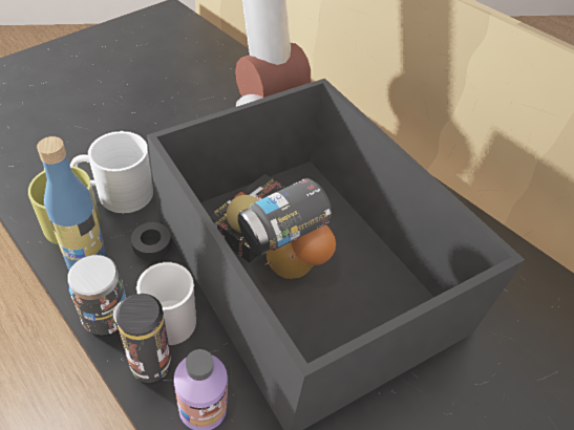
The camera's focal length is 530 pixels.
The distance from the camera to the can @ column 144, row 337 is 58.0 centimetres.
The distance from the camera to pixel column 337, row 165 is 89.3 centimetres.
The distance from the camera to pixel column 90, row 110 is 101.6 centimetres.
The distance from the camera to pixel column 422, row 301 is 79.1 centimetres.
